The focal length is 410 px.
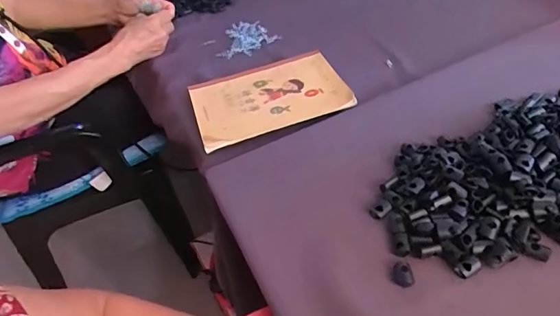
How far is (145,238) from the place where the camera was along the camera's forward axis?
88.5cm

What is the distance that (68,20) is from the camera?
2.945 feet

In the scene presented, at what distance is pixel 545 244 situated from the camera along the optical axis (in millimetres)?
359

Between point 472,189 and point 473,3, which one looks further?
point 473,3

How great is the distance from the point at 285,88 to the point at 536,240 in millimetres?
362

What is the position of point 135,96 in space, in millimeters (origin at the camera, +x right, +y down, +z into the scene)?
(-250, -106, 718)

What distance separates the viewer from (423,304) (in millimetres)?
338

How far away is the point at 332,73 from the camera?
0.600m

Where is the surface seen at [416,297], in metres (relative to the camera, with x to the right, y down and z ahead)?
(0.113, 0.115, 0.344)

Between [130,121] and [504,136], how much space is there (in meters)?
0.610

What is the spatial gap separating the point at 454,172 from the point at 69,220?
2.383 feet

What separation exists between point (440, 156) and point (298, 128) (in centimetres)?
17.9

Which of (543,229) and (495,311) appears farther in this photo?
(543,229)

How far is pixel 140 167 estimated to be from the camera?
0.807m

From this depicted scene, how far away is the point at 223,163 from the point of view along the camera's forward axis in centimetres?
48.0

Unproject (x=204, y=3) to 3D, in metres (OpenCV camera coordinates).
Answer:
(-0.154, -0.312, 0.839)

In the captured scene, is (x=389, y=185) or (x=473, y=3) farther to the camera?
(x=473, y=3)

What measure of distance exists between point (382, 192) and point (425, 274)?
0.309 ft

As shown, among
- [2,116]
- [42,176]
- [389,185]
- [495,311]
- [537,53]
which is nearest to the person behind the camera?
[495,311]

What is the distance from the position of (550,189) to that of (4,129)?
68.9 cm

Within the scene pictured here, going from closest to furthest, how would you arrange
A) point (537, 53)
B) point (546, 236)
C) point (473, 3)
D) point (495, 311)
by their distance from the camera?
point (495, 311) → point (546, 236) → point (537, 53) → point (473, 3)

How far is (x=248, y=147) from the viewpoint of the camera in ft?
1.657

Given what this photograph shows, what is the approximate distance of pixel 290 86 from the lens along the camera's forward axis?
1.963ft
